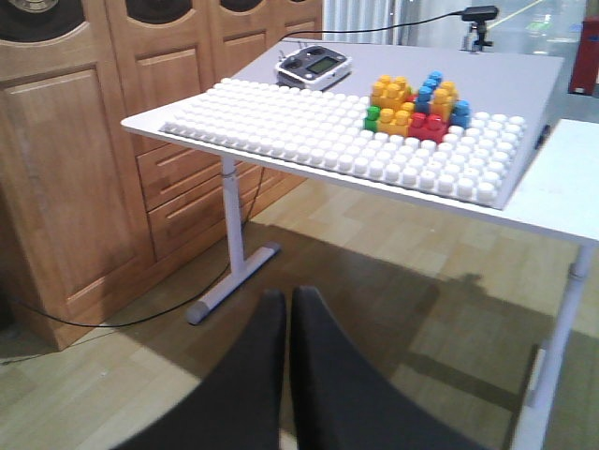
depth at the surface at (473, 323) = 5ft.
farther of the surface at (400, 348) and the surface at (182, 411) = The surface at (400, 348).
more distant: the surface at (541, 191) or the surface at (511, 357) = The surface at (511, 357).
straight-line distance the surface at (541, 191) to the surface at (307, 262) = 4ft.
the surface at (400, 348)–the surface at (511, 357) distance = 1ft.
